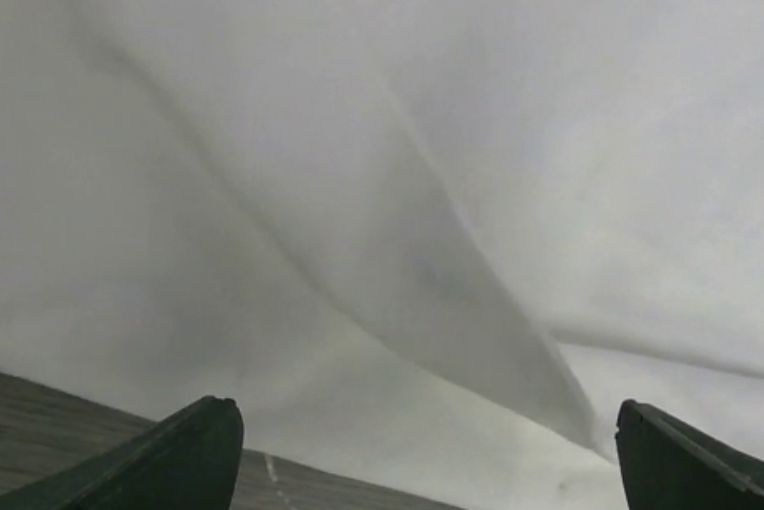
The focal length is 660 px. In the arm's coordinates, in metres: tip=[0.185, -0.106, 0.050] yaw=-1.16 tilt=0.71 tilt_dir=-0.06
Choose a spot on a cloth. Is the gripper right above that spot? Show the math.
Cloth: pixel (428, 197)
Spot straight below the gripper: (381, 373)
Offset right in the image ~ 0.012 m
Offset up in the image ~ 0.047 m
Image right, in the arm's axes = (cos(yaw), sin(yaw)) = (cos(-1.16), sin(-1.16)) = (0.399, -0.917)
Image up, in the arm's axes = (-sin(yaw), cos(yaw)) = (0.917, 0.399)
Move = offset right * image right + offset up * image up = 0.012 * (0.399, -0.917) + 0.047 * (0.917, 0.399) = (0.048, 0.008) m
Target = tip + move = (0.185, -0.106) + (0.048, 0.008) = (0.233, -0.098) m
Distance to move = sqrt(0.048**2 + 0.008**2) = 0.049 m
Lined up (within 0.02 m)? 0.049 >= 0.02, so no
